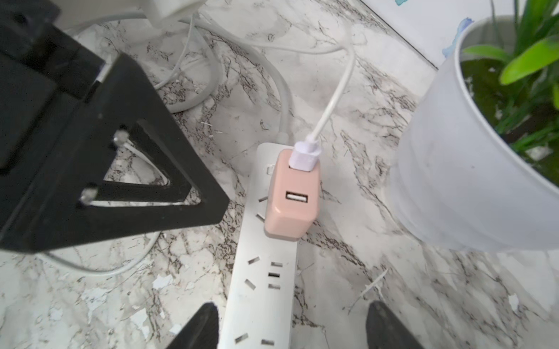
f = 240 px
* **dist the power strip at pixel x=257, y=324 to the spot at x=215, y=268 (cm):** 5
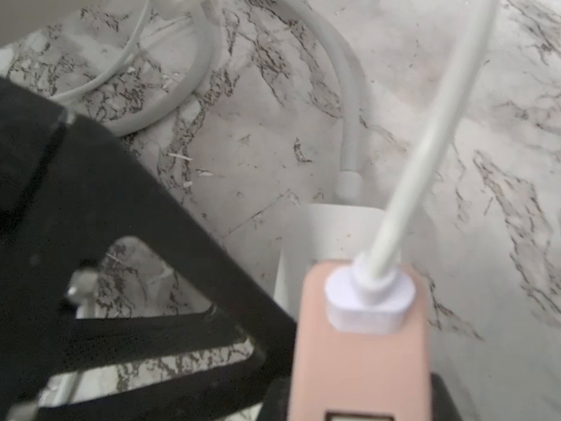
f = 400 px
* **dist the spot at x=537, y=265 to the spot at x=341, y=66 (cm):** 13
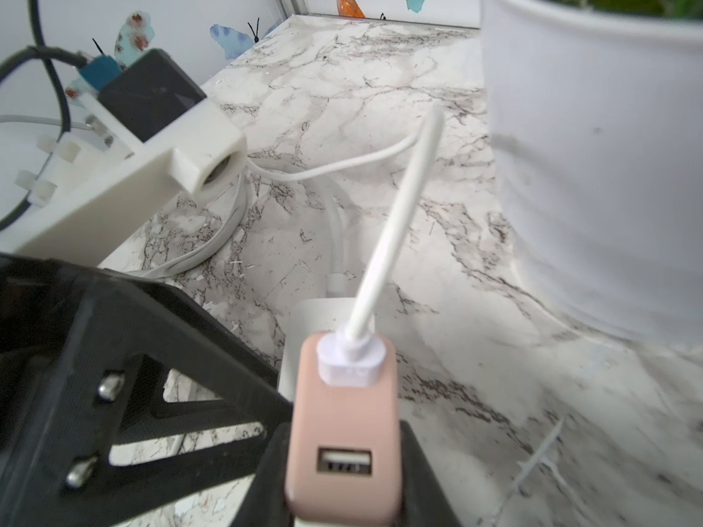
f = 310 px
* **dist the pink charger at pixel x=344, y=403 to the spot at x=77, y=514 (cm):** 7
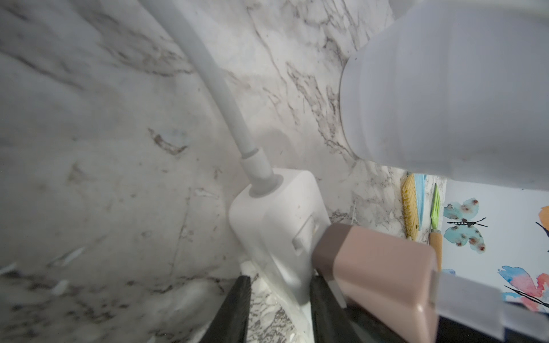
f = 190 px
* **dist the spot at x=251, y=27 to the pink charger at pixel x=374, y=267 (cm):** 12
